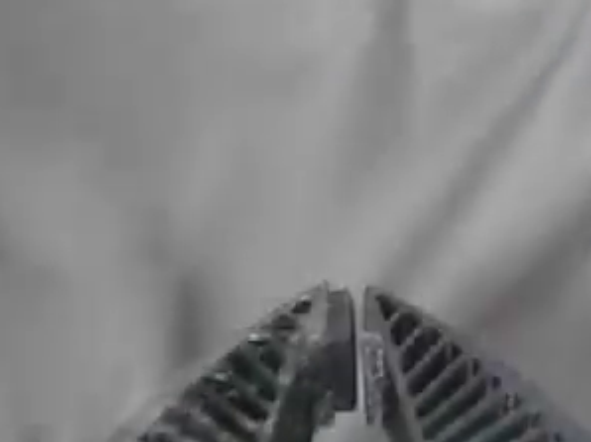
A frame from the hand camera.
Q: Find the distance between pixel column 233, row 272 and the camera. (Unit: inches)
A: Around 7.5 inches.
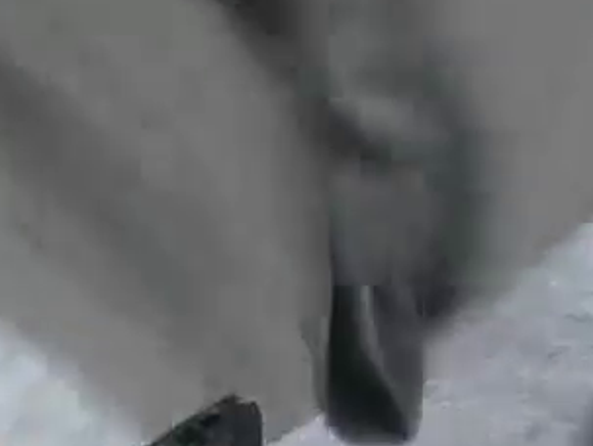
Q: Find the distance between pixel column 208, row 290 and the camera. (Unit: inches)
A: Around 6.3 inches.
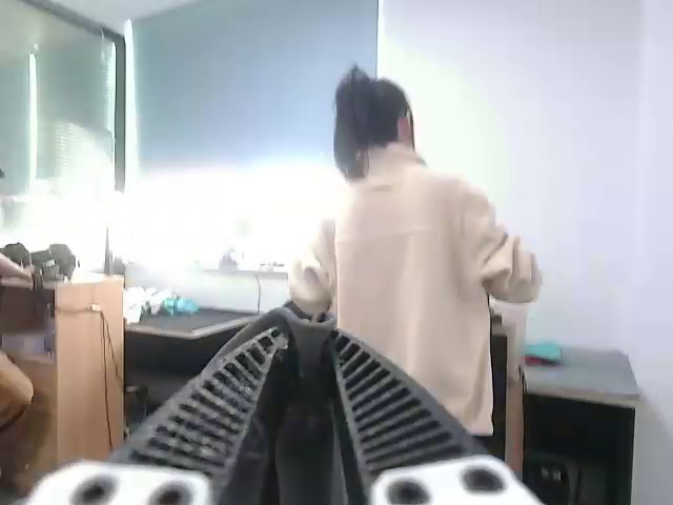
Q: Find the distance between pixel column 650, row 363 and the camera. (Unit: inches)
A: Around 61.2 inches.
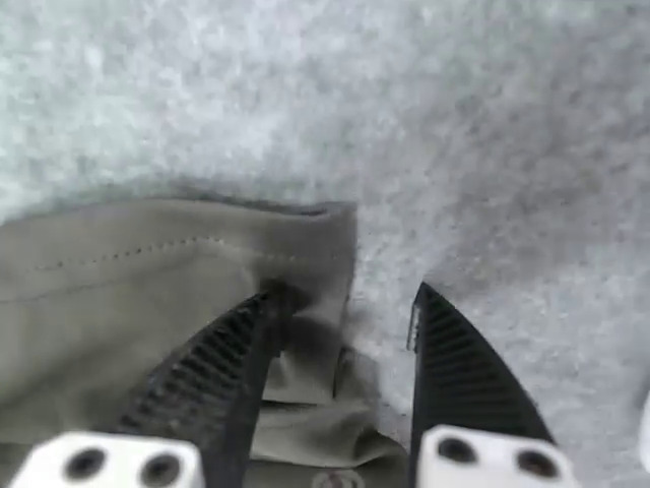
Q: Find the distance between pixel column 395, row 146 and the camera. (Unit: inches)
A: Around 3.9 inches.
